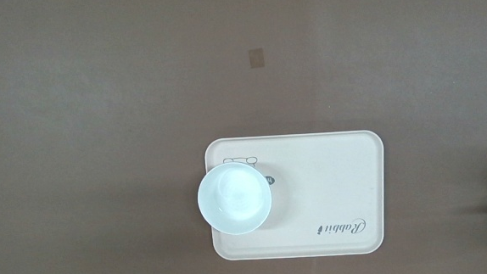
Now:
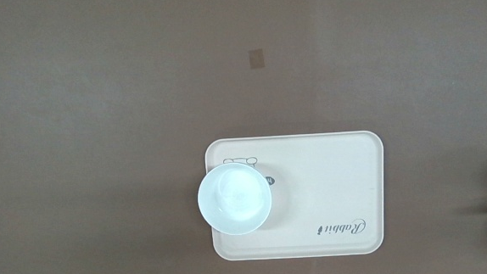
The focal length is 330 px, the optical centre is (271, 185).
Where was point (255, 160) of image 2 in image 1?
[255, 160]
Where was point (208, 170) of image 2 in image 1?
[208, 169]
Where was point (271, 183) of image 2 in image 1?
[270, 183]
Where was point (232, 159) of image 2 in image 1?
[232, 159]
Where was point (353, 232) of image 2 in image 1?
[353, 231]
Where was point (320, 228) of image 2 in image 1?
[320, 228]
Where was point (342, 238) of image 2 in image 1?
[342, 238]
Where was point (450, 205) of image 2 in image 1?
[451, 205]
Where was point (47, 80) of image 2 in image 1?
[46, 79]
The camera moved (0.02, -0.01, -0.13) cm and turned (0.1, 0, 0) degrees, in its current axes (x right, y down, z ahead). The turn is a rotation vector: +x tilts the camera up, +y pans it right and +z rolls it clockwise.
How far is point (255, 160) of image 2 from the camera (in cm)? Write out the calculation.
In image 1: (255, 160)
Lens distortion: small
Without the rotation = (255, 160) rotated by (-0.1, 0, 0) degrees = (255, 161)
Shift in y = 161 - 160 = 1 px, too small to triangulate
Depth ≈ 57.5 cm
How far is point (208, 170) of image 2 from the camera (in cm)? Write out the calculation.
In image 1: (208, 169)
Lens distortion: small
Without the rotation = (208, 169) rotated by (-0.1, 0, 0) degrees = (208, 170)
Shift in x = 208 - 208 = 0 px, too small to triangulate
Depth ≈ 57.9 cm
